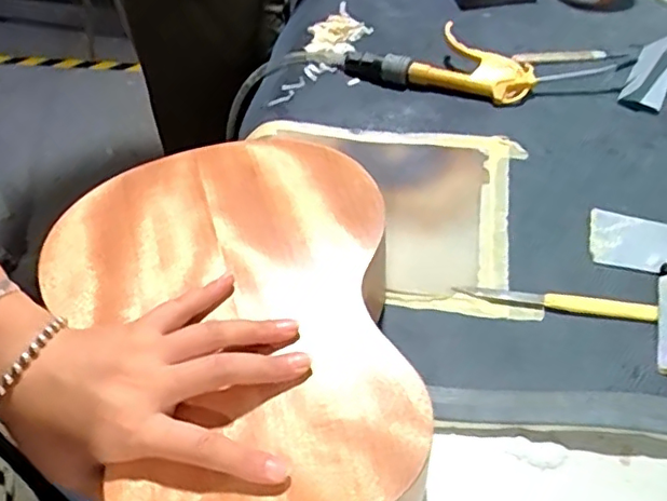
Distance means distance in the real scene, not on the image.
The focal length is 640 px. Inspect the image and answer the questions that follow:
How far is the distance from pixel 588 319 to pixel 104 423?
0.34 metres

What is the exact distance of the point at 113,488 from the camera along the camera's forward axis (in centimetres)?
32.8

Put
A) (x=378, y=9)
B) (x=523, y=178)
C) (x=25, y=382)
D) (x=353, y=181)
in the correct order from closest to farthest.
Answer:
(x=25, y=382) → (x=353, y=181) → (x=523, y=178) → (x=378, y=9)

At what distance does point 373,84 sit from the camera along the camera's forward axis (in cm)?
71.9

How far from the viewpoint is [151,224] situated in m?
0.45

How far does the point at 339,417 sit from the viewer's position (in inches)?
13.64

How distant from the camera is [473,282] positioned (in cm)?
49.5

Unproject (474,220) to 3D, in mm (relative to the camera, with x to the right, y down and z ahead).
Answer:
(120, -25, 547)

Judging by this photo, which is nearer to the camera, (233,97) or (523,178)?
(523,178)

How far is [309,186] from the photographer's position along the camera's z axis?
1.550 ft

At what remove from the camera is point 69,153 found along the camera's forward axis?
81.18 inches

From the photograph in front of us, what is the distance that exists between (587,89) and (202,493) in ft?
1.86

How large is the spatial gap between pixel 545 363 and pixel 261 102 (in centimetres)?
43.7

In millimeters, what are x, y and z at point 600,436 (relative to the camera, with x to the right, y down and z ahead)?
(168, 117, 403)

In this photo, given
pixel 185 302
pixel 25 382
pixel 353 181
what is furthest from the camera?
pixel 353 181

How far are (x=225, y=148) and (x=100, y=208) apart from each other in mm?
103

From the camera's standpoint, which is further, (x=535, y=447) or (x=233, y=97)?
(x=233, y=97)

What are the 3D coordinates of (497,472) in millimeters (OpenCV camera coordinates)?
(102, 138, 399)

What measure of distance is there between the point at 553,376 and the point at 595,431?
0.145 feet

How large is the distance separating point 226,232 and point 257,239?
23mm

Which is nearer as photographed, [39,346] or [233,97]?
[39,346]

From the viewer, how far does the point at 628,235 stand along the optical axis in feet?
1.63

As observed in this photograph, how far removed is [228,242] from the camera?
43.0 centimetres
